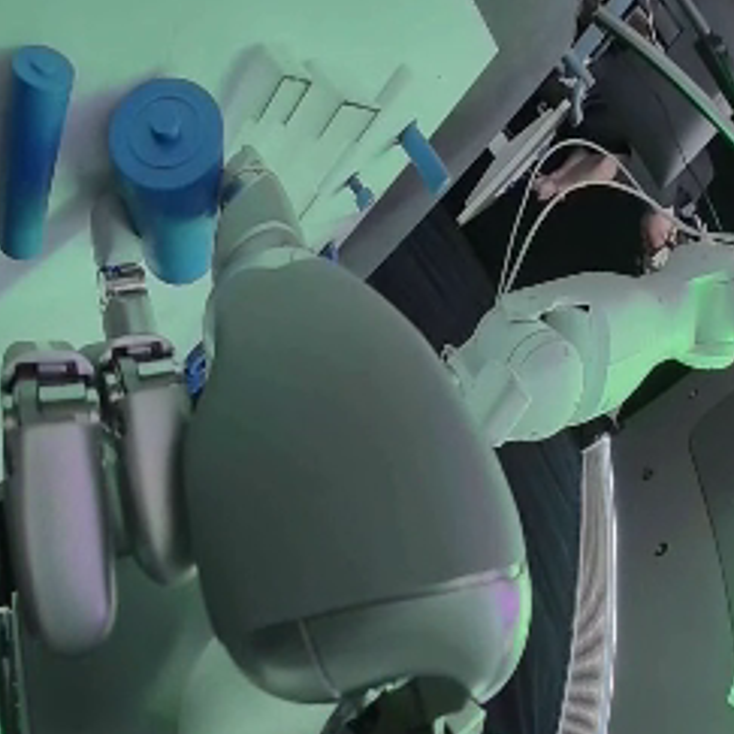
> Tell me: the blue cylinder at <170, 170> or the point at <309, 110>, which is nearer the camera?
blue cylinder at <170, 170>
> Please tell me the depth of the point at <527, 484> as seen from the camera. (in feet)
7.6
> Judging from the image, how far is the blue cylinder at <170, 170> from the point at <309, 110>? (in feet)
0.2
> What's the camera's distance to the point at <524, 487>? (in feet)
7.5
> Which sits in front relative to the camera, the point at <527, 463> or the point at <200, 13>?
point at <200, 13>
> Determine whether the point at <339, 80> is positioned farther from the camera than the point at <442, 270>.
No
